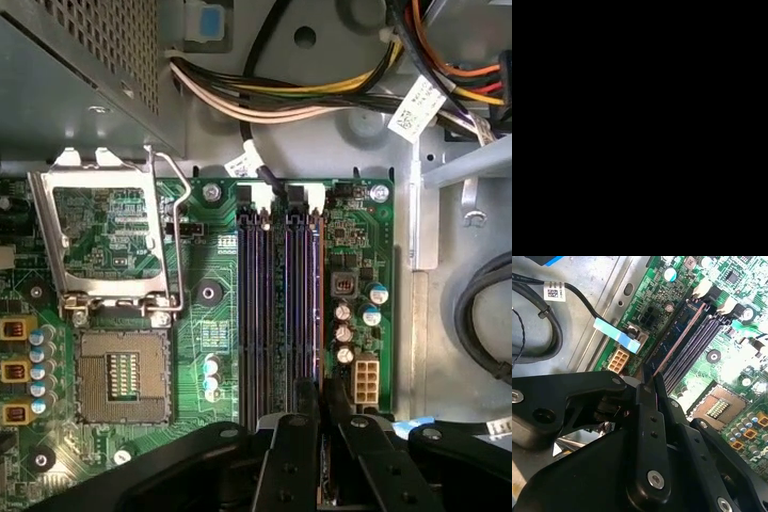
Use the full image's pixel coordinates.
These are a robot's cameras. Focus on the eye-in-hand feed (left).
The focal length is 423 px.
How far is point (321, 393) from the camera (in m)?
0.153
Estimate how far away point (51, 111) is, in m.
0.115
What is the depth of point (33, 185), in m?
0.156
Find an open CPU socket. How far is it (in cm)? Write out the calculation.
Location: (120, 374)
Edges: (77, 376), (168, 376)
Span in the image = 168 - 77 = 91 px
Real span: about 4.0 cm
Distance from the camera = focal length * real span / span in the image = 423 * 4.0 / 91 = 18.6 cm
